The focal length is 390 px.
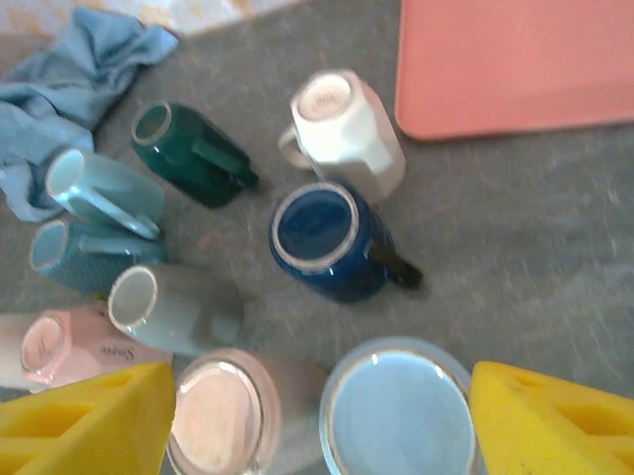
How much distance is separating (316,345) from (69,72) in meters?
0.597

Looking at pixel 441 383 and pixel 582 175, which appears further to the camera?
pixel 582 175

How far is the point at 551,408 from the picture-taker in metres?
0.068

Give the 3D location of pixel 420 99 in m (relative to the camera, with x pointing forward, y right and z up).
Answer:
(0.392, 0.101, 0.137)

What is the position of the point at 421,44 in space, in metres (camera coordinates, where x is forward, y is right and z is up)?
(0.415, 0.108, 0.205)

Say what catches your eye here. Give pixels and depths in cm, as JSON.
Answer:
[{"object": "wide light blue mug", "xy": [397, 416], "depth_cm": 22.7}, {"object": "navy mug", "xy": [322, 237], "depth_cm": 28.6}, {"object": "beige-pink mug", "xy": [220, 416], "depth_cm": 23.5}]

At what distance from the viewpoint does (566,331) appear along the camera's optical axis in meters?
0.280

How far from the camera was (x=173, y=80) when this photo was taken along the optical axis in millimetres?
573

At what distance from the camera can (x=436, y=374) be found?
0.736ft

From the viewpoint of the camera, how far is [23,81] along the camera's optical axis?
664 mm

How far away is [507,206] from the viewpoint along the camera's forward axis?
0.326m

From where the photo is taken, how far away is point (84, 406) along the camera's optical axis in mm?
69

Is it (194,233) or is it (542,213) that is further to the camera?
(194,233)

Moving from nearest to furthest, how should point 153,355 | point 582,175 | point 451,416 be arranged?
point 451,416
point 582,175
point 153,355

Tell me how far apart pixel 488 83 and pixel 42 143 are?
0.602m

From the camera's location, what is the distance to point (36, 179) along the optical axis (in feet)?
1.872

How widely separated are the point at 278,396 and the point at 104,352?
0.189 metres

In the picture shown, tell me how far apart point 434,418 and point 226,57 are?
20.49 inches
